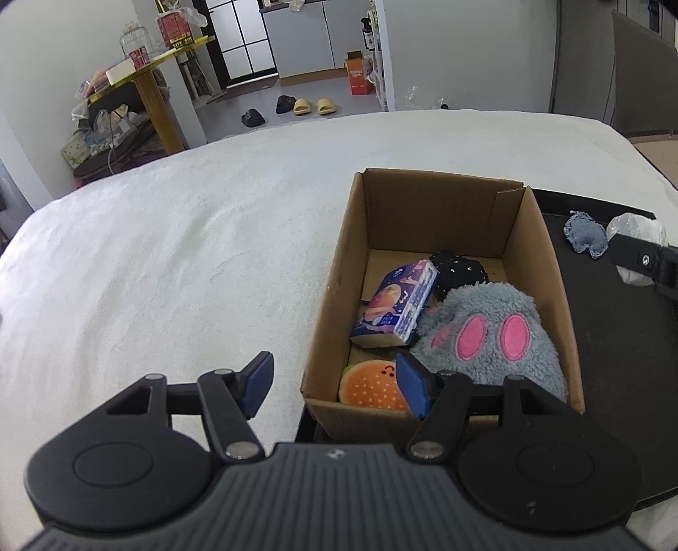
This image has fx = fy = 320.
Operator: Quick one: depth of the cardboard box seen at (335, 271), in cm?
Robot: About 19.6 cm.
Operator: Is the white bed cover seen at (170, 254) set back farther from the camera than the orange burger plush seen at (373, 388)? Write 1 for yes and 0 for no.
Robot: 1
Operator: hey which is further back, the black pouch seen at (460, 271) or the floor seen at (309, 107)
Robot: The floor, by depth.
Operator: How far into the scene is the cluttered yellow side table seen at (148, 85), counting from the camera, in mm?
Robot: The cluttered yellow side table seen at (148, 85) sits about 795 mm away.
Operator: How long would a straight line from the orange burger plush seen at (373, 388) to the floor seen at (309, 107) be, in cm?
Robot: Close to 193.1 cm.
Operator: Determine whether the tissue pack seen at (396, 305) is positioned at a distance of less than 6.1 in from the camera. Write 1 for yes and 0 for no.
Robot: 0
